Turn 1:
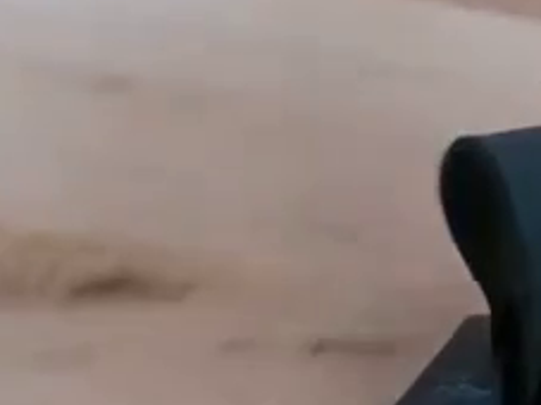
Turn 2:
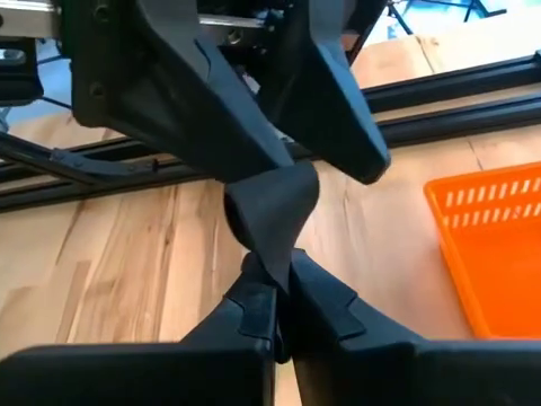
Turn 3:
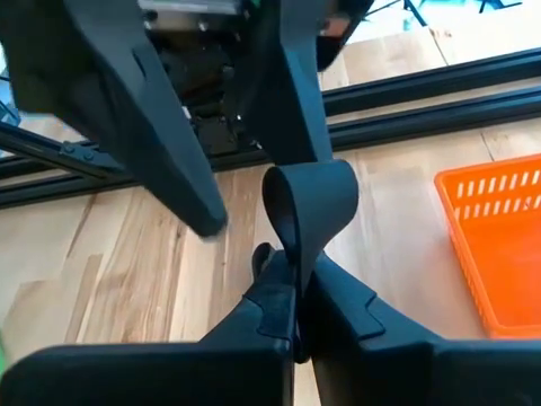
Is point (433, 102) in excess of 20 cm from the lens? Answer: Yes
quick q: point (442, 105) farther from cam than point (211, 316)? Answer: Yes
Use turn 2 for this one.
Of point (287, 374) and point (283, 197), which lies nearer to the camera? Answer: Point (283, 197)
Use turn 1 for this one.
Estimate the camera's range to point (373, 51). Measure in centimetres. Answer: About 11.5 cm
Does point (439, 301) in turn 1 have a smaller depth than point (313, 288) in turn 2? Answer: No
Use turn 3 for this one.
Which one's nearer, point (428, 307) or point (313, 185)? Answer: Point (313, 185)
